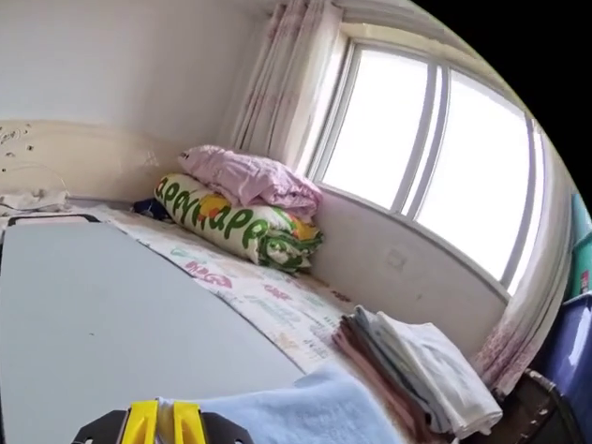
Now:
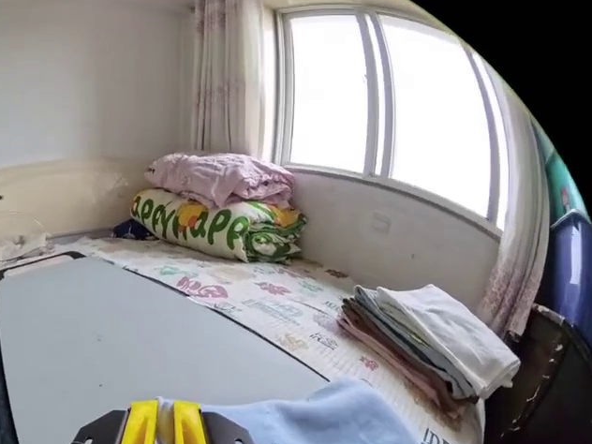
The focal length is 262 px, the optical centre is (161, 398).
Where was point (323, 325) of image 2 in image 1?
[318, 335]
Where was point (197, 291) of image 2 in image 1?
[203, 276]
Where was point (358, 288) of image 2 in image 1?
[358, 309]
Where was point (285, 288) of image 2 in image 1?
[288, 295]
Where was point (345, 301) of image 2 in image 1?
[343, 318]
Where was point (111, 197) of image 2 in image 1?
[138, 173]
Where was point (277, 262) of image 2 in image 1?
[286, 272]
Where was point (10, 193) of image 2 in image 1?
[41, 146]
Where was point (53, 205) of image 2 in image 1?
[81, 167]
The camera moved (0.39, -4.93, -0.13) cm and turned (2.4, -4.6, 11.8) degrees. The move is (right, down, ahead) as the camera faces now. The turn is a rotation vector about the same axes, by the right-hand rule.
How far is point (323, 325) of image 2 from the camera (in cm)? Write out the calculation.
Match in image 1: (318, 335)
Lens distortion: too large to triangulate
Depth by eye: about 74.7 cm
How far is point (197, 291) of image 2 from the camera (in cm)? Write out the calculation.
Match in image 1: (203, 276)
Lens distortion: too large to triangulate
Depth by eye: about 88.9 cm
